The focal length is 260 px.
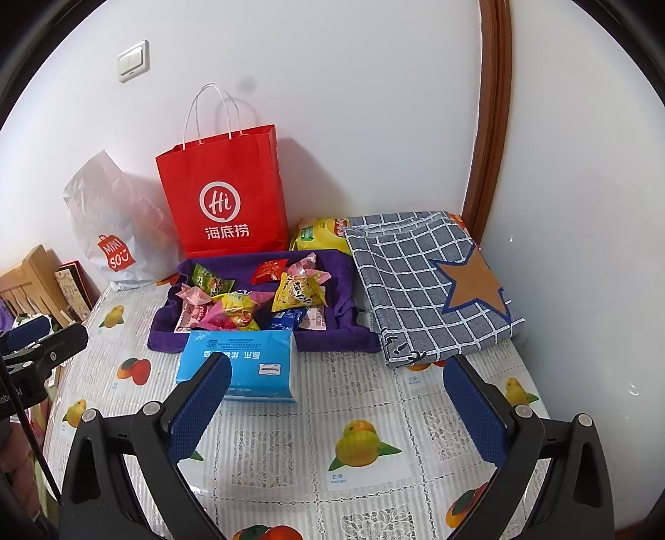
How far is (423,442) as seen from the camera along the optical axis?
260 mm

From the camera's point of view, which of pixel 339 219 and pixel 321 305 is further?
pixel 339 219

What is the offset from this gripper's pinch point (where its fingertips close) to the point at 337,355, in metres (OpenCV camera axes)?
(-0.001, 0.071, 0.238)

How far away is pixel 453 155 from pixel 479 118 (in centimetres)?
12.5

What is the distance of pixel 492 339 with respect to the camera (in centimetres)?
34.9

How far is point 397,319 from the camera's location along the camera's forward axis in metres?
0.363

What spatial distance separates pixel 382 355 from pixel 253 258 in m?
0.313

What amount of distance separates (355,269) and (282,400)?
0.276 metres

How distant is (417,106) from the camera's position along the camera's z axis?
44.4 centimetres

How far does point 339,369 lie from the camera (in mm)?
349

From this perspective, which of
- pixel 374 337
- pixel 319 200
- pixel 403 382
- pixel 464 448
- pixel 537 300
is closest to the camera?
pixel 464 448

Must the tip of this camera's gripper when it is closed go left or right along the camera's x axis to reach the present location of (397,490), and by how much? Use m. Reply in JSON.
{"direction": "right", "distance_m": 0.067}

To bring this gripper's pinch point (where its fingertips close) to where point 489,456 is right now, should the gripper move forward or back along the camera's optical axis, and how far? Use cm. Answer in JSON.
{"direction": "back", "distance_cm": 7.0}

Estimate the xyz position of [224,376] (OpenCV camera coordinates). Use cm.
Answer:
(-5.0, 4.2, 10.0)

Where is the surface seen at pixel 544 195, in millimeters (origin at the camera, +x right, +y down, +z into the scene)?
(404, -170, 356)

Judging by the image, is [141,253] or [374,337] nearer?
[374,337]

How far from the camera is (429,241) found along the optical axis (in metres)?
0.503

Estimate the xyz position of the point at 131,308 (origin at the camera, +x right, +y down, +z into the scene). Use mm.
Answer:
(-450, 57, 423)

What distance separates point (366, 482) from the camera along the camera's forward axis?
0.734 ft

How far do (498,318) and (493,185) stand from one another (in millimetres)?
348

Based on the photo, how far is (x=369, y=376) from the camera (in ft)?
1.109

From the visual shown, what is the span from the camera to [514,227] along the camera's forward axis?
468 mm

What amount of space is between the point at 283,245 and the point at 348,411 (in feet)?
1.110

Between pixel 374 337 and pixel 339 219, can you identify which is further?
pixel 339 219

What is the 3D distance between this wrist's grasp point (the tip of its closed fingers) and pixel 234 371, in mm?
207

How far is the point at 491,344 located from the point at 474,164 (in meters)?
0.438

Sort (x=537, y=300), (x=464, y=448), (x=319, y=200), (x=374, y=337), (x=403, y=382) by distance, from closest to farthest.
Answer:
(x=464, y=448) → (x=403, y=382) → (x=374, y=337) → (x=537, y=300) → (x=319, y=200)
